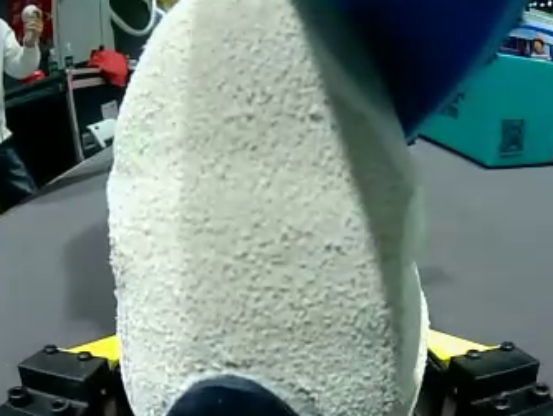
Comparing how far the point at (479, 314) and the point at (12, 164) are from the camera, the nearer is the point at (479, 314).
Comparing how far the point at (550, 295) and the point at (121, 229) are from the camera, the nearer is the point at (121, 229).
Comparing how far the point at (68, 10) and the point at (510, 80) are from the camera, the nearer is the point at (510, 80).
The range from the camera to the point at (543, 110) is 341mm.
